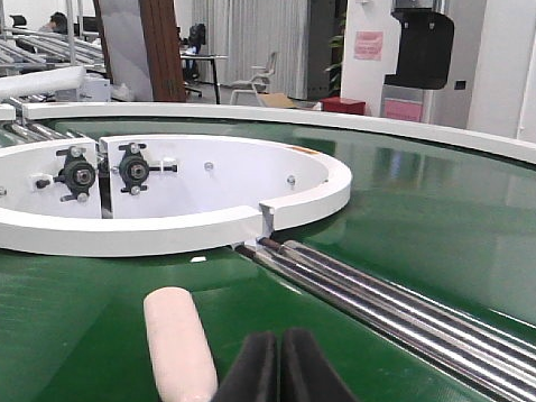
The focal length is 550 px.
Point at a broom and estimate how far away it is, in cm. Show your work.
Pixel: (181, 352)
Edge pixels: (152, 366), (209, 351)
Size in the image = √((209 - 152)² + (366 - 351)²) = 59 px
Real size ≈ 3.8 cm
Distance = focal length × real size / size in the image = 550 × 3.8 / 59 = 35.4 cm
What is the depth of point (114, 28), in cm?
221.3
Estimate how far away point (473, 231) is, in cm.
79.1
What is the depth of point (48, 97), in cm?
198.0
